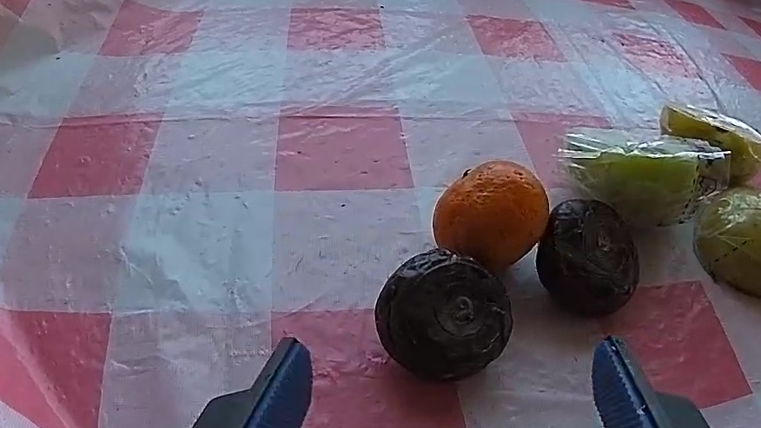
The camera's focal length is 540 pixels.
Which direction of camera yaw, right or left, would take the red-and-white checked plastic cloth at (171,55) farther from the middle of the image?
Right

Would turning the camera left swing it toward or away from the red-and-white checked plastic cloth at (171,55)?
Toward

